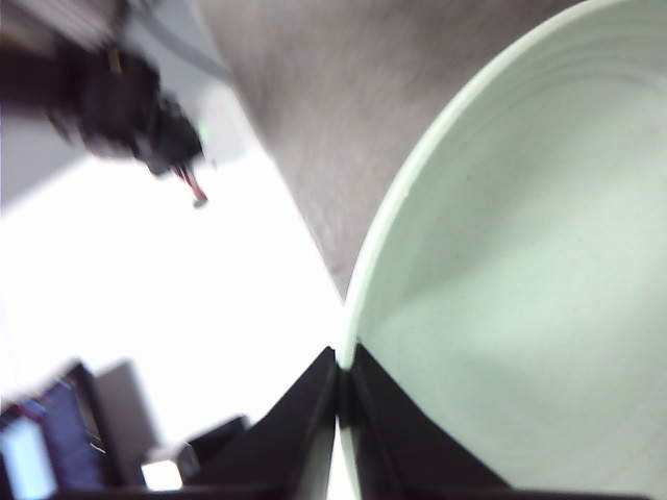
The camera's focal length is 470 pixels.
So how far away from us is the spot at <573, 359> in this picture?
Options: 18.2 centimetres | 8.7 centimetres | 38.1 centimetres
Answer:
18.2 centimetres
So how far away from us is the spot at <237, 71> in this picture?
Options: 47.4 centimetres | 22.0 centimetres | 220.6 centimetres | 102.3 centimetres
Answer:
47.4 centimetres
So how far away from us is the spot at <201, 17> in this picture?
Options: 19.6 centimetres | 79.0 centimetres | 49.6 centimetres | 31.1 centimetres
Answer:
49.6 centimetres
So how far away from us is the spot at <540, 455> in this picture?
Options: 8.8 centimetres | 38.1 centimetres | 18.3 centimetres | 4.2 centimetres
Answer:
18.3 centimetres
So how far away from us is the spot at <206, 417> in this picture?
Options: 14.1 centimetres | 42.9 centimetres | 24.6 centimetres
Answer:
42.9 centimetres
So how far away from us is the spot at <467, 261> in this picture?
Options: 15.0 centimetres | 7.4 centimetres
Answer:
15.0 centimetres
